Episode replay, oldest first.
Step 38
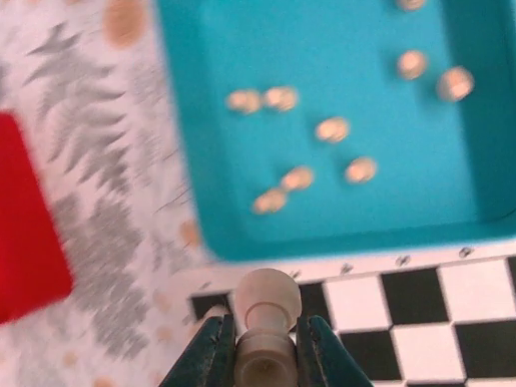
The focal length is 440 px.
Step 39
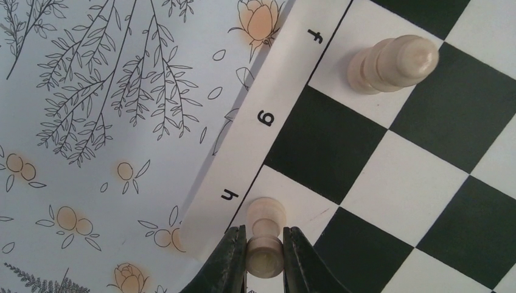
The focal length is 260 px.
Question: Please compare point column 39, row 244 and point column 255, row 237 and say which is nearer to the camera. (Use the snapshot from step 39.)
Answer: point column 255, row 237

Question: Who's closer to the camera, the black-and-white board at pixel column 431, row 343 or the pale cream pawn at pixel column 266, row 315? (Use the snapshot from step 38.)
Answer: the pale cream pawn

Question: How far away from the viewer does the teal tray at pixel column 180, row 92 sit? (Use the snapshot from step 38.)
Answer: roughly 0.268 meters

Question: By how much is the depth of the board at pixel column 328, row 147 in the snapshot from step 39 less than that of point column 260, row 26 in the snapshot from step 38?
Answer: 0.179 meters

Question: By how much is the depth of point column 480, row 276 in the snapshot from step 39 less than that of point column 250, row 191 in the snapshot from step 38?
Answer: 0.197 meters

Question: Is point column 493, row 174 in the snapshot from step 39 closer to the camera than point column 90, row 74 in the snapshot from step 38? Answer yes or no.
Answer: yes

